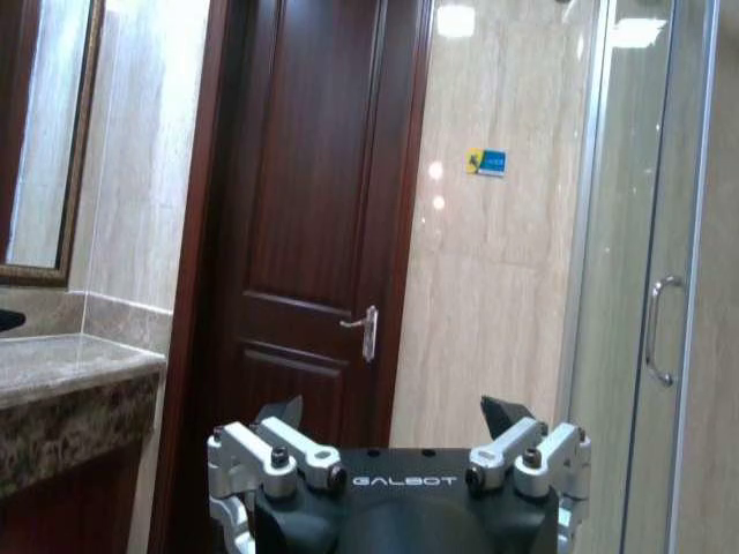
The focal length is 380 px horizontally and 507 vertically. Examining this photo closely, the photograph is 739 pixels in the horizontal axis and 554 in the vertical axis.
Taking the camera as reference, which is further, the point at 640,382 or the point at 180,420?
the point at 180,420

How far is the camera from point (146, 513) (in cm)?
130.1

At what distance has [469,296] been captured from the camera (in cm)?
120.0

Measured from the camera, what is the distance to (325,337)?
1.351 meters

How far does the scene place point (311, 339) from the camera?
135.7cm

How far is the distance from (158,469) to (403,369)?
0.887 m

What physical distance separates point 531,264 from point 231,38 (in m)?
1.236

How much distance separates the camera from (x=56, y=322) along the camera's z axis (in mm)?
1257

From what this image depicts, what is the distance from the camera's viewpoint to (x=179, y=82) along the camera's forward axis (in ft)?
4.561

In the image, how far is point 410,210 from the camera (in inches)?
48.34

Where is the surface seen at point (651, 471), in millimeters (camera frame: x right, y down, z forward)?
(543, 276, 722)

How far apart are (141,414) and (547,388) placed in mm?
1328

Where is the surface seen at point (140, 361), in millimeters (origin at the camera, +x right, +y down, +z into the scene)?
(-752, 193, 1202)

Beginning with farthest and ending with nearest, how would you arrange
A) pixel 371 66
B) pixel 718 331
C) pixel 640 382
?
1. pixel 371 66
2. pixel 718 331
3. pixel 640 382

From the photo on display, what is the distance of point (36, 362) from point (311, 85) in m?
1.073

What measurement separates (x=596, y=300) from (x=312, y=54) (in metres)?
1.181

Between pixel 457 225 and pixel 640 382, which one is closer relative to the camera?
pixel 640 382

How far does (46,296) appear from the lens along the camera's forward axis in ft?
4.003

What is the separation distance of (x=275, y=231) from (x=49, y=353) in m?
0.728

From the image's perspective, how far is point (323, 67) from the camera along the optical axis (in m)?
1.420

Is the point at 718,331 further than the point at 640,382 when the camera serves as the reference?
Yes

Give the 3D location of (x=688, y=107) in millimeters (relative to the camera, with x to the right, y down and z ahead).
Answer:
(633, -262, 744)

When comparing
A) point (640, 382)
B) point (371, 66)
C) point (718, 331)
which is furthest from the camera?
point (371, 66)
